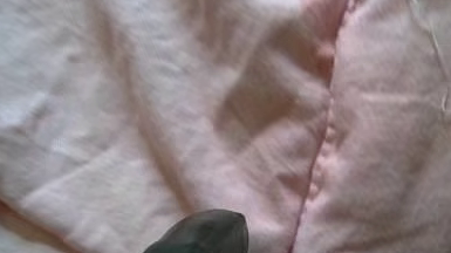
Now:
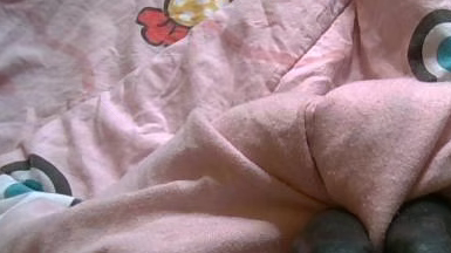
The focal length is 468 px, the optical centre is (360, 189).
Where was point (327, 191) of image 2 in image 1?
moved
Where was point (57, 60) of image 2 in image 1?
out of view
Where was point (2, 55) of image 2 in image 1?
out of view
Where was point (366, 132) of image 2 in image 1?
moved
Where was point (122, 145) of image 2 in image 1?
out of view
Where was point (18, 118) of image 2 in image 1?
out of view
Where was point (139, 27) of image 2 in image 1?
out of view
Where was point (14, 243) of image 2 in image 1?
out of view
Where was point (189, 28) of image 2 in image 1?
out of view
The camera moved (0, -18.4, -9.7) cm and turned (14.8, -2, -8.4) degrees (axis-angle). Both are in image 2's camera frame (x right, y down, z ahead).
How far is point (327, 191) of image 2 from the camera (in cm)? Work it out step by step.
Match in image 1: it moved, so can't triangulate
Estimated depth ≈ 9.7 cm
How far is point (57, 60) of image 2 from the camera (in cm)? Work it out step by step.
Match in image 1: out of view, so can't triangulate
Estimated depth ≈ 39.4 cm
